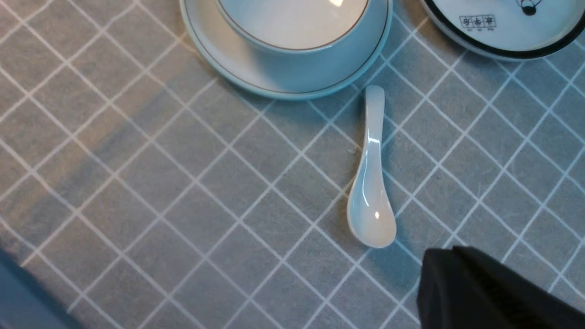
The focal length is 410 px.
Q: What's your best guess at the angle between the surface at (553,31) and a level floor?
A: ~30 deg.
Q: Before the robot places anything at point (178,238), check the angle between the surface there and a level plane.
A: ~0 deg.
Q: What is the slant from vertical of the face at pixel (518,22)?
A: ~82 deg.
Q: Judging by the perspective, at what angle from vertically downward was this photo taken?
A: ~13 deg.
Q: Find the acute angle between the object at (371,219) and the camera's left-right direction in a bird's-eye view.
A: ~90 deg.
